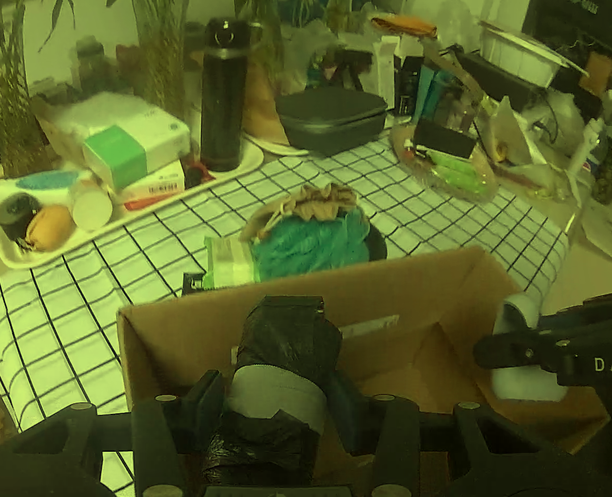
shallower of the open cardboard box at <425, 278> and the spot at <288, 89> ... The open cardboard box at <425, 278>
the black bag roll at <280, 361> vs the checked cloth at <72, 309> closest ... The black bag roll
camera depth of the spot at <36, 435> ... 6 cm
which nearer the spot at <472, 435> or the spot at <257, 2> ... The spot at <472, 435>
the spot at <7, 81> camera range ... 38 cm
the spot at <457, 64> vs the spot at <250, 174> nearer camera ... The spot at <250, 174>
